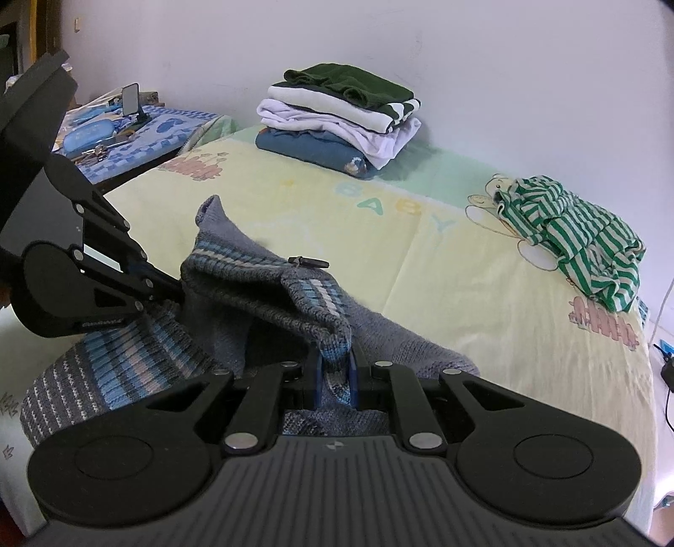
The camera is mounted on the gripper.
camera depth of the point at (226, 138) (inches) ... 21.3
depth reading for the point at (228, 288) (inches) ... 7.0
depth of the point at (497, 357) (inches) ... 9.4
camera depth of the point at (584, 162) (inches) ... 17.2
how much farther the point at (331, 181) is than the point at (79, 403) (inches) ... 11.7
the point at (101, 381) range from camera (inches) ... 6.0
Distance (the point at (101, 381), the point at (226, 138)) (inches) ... 20.3
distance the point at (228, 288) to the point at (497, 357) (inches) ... 8.6
